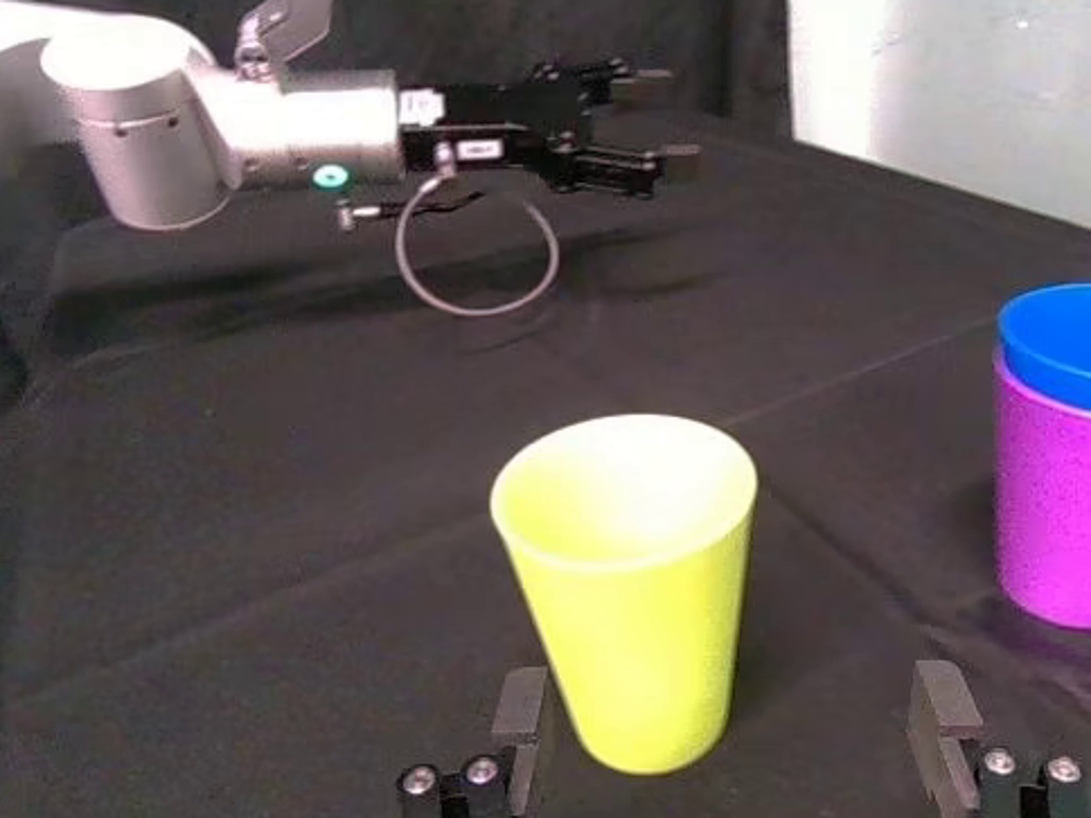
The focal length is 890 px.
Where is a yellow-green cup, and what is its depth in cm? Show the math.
Position in the image: (625, 510)
Endpoints: (591, 753), (633, 416)
Size in pixels = √((633 - 591)² + (753 - 416)²) = 340 px
Actual size ≈ 9.2 cm
Distance = focal length · actual size / size in pixels = 890 · 9.2 / 340 = 24.1 cm
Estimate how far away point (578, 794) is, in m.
0.235
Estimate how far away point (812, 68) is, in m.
1.163
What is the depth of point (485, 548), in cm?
32.7
